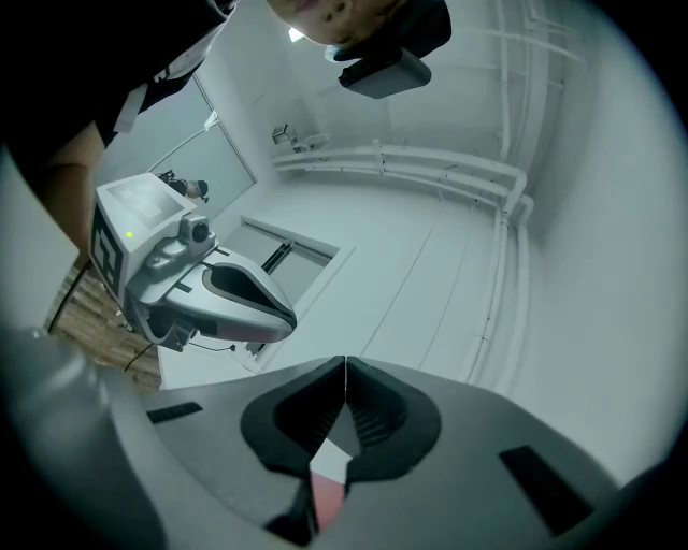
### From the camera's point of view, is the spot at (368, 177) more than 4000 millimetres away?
no

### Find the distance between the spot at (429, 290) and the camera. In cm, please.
~102.7 centimetres

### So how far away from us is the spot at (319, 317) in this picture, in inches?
~43.8 inches

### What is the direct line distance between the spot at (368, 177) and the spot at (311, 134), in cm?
~160.4 centimetres

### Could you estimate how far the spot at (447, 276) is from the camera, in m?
~1.041 metres

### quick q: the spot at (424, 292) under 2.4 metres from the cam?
yes

